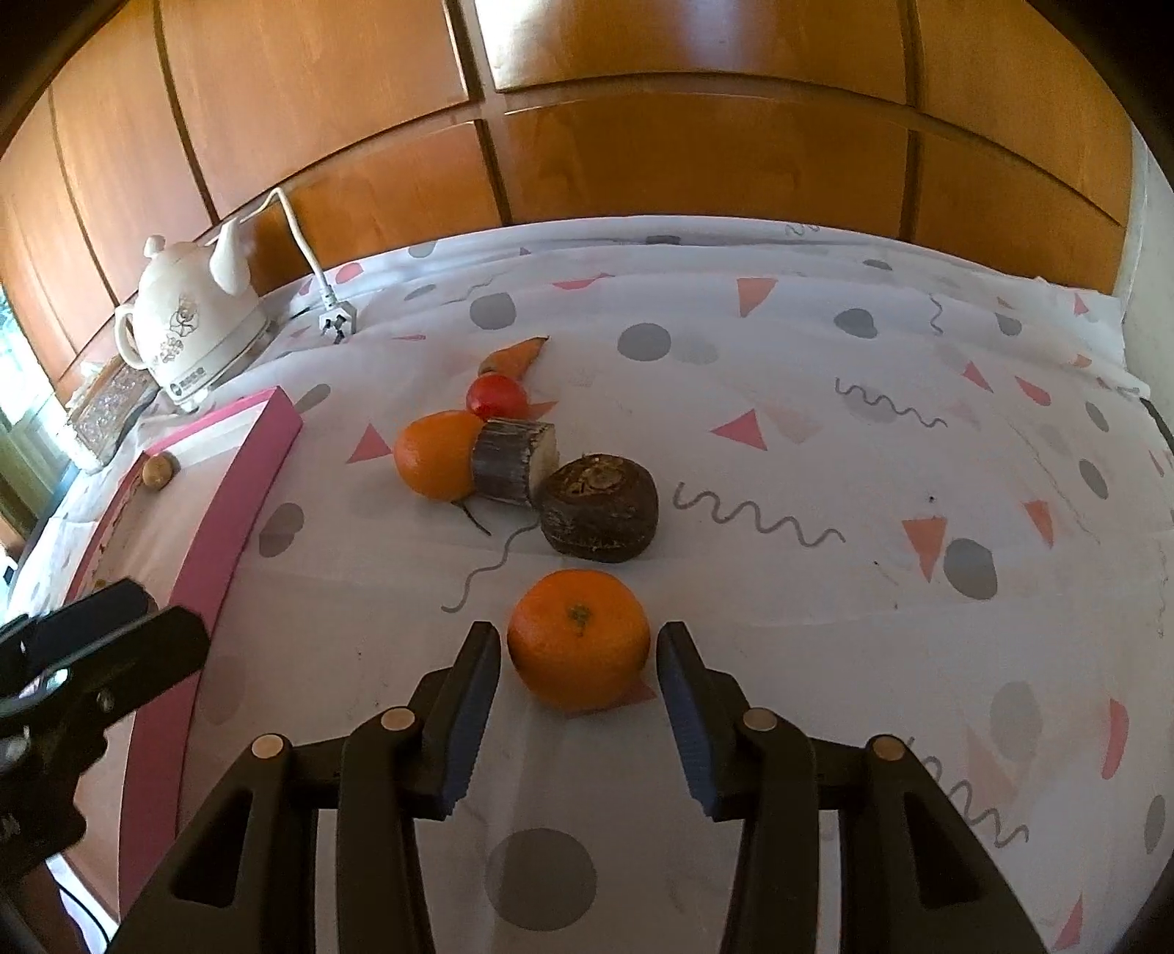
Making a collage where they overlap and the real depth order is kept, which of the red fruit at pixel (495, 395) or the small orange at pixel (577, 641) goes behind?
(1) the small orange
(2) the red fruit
2
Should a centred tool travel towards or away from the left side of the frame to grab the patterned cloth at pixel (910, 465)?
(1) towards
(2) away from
2
